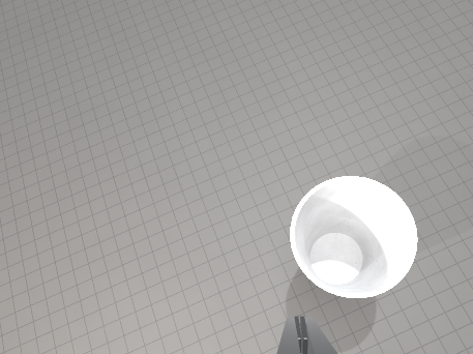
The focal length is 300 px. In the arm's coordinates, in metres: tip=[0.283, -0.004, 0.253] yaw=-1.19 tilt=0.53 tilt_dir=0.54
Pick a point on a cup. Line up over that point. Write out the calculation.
Cup: pixel (353, 237)
Where the gripper would land: (302, 313)
Gap right in the image ≈ 0.053 m
Gap up in the image ≈ 0.075 m
Image right, in the arm's axes = (cos(yaw), sin(yaw)) = (cos(-1.19), sin(-1.19)) = (0.372, -0.928)
Image up, in the arm's axes = (-sin(yaw), cos(yaw)) = (0.928, 0.372)
Move = gap right * image right + gap up * image up = 0.053 * (0.372, -0.928) + 0.075 * (0.928, 0.372) = (0.089, -0.021) m
New position = tip + move = (0.283, -0.004) + (0.089, -0.021) = (0.372, -0.025) m
Distance to move = sqrt(0.089^2 + (-0.021)^2) = 0.091 m
Already lined up (within 0.02 m)? 0.091 >= 0.02, so no
